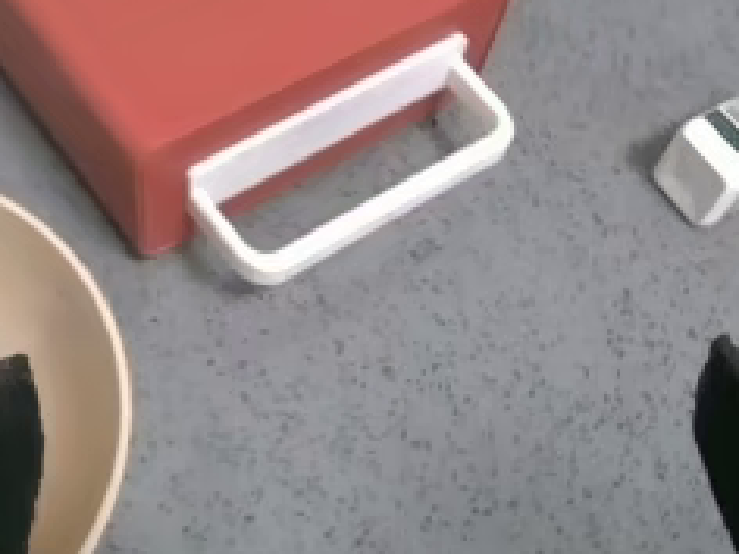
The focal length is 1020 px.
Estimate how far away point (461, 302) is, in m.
0.467
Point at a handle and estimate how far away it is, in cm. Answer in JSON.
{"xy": [267, 151], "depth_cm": 43.1}
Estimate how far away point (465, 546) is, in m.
0.421
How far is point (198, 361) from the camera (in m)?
0.441
